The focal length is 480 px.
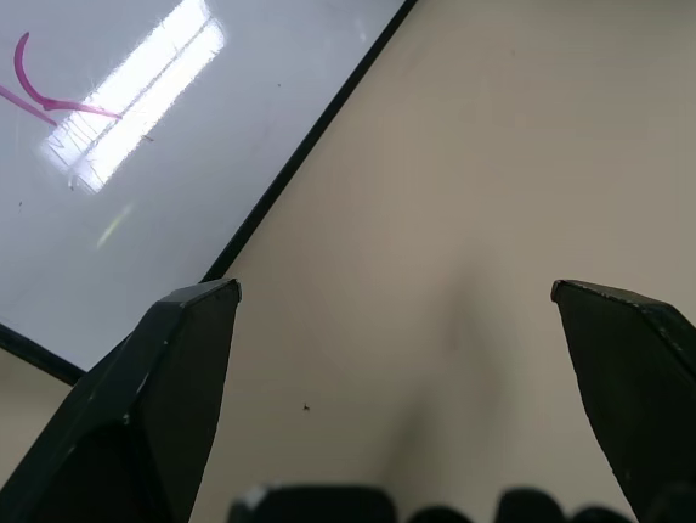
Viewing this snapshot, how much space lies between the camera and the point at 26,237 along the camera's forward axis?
0.126 m

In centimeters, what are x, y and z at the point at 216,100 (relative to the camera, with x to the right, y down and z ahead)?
(-4.3, -5.3, 15.8)

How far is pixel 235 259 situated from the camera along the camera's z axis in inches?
6.11

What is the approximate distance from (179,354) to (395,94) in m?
0.154

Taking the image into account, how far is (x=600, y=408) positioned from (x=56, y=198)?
14.0 cm

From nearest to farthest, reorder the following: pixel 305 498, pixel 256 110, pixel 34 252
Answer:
pixel 305 498
pixel 34 252
pixel 256 110

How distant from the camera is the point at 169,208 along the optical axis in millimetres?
146

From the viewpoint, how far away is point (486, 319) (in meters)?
0.152

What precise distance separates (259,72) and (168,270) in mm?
77

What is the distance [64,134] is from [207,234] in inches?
1.86

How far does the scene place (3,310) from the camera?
122 mm

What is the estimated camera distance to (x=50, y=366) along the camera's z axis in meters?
0.126

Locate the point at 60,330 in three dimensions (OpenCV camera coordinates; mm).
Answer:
(-76, 18, 128)

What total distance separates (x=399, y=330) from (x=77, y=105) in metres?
0.115

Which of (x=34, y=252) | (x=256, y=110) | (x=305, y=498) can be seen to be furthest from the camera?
(x=256, y=110)

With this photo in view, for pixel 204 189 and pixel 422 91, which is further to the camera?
pixel 422 91

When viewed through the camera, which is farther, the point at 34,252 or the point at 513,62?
the point at 513,62

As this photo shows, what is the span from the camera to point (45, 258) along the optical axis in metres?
0.128

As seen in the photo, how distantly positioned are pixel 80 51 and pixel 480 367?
14.9cm

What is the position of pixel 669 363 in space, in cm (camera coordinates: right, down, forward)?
(4.6, 1.4, 6.6)

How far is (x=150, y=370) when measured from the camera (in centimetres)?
6.4

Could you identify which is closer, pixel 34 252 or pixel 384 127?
pixel 34 252

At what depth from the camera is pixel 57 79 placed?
133 millimetres
